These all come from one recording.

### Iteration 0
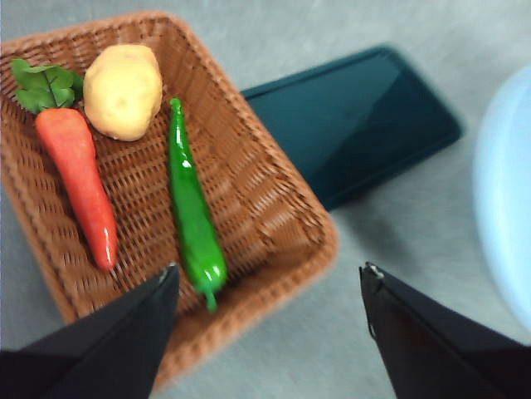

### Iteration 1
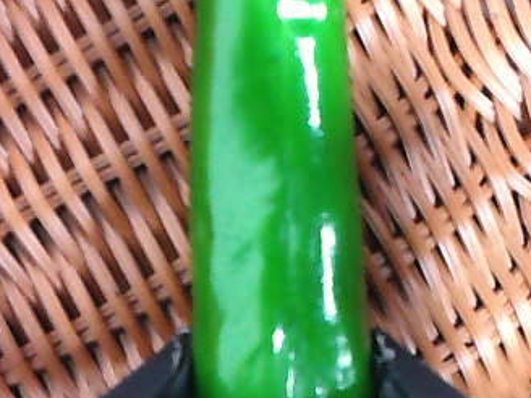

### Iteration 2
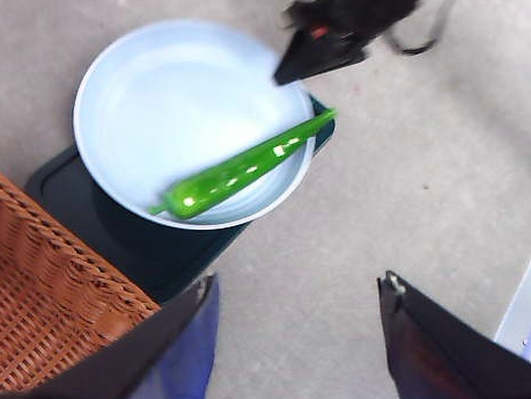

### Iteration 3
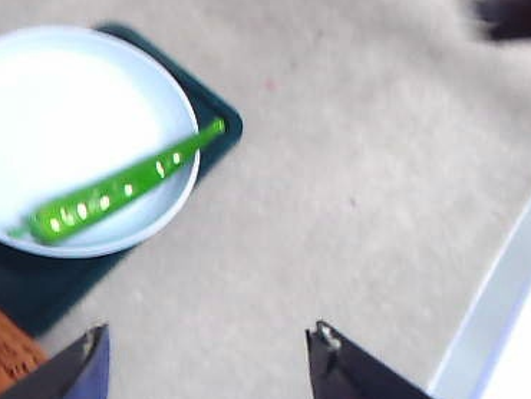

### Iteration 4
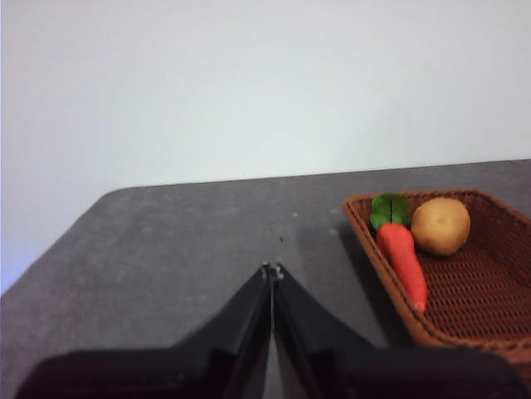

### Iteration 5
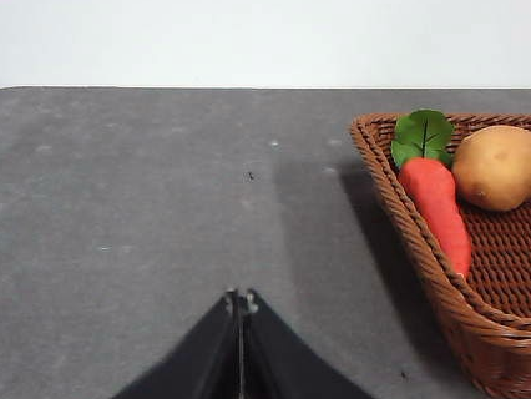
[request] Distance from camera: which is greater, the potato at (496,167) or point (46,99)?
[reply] point (46,99)
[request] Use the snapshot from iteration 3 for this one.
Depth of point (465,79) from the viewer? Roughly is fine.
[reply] 0.67 meters.
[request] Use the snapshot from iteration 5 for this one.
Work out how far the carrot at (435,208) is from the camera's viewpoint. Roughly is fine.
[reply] I'd estimate 0.39 meters.
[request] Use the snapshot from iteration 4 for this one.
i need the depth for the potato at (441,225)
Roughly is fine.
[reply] 0.43 meters from the camera.
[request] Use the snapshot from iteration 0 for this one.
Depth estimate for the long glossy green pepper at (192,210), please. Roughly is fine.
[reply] 0.31 meters, roughly.
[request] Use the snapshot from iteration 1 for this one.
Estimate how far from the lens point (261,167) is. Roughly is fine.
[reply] About 0.10 meters.
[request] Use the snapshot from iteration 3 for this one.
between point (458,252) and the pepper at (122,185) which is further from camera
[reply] Point (458,252) is further.
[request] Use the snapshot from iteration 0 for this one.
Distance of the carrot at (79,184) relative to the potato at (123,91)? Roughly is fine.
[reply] Just about 0.08 meters.
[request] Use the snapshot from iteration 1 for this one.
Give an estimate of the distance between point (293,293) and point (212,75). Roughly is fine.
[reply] About 0.03 meters, straight-line.
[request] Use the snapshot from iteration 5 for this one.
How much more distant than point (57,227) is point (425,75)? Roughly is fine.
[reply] Roughly 0.35 meters farther from the camera.
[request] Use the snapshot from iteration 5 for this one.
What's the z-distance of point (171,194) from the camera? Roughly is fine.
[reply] The depth is 0.48 meters.
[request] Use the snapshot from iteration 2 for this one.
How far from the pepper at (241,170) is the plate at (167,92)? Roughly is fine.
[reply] Looks like 0.12 meters.
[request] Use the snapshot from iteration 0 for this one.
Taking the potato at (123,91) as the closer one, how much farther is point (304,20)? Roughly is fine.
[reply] Point (304,20) is 0.19 meters farther back.
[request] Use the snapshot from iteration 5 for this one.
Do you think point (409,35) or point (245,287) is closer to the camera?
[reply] Point (245,287), it seems.
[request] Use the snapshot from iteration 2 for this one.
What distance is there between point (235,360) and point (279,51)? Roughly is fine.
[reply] About 0.33 meters, straight-line.
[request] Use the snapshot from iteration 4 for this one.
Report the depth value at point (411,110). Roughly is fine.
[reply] Approximately 0.75 meters.
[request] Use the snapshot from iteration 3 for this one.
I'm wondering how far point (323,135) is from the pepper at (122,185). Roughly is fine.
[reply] Around 0.19 meters, point to point.
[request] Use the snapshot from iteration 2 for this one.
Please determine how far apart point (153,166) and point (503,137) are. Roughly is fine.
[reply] Straight line: 0.38 meters.
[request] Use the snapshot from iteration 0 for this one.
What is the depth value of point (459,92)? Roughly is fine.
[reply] Its depth is about 0.51 meters.
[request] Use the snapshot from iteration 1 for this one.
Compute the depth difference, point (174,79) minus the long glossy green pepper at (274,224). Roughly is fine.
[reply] Point (174,79) sits 0.04 meters further back.
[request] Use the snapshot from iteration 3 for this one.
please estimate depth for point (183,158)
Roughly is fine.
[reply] About 0.52 meters from the camera.
